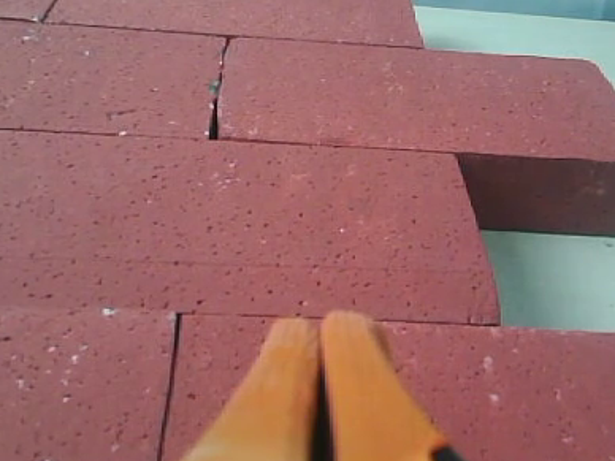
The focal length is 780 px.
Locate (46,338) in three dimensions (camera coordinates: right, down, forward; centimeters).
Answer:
(-9.1, 3.7, 28.2)

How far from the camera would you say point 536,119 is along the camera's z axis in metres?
0.428

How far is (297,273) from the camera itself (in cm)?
31.9

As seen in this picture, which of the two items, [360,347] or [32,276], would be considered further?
[32,276]

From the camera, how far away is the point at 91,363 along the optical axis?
0.902 feet

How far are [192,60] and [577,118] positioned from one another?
0.730 feet

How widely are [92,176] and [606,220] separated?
26.8cm

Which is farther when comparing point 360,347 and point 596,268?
point 596,268

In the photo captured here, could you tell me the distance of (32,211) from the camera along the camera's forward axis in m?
0.337

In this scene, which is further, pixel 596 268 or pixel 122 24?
pixel 122 24

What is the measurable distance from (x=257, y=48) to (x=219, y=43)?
0.024m

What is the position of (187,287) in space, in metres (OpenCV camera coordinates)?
(-0.047, 0.022, 0.308)

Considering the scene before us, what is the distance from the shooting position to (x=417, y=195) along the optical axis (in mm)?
365

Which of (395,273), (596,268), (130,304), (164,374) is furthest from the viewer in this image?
(596,268)

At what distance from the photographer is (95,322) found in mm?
289

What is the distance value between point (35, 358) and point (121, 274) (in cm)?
4.9

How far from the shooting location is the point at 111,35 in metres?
0.469

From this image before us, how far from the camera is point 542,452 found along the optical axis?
263mm

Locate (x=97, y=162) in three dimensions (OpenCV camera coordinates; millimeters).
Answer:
(-98, -32, 368)

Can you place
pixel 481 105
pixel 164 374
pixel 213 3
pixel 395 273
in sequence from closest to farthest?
pixel 164 374 → pixel 395 273 → pixel 481 105 → pixel 213 3

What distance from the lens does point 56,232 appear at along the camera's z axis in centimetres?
32.8

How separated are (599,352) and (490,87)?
203mm

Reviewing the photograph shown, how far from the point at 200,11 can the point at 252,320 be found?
27.7cm
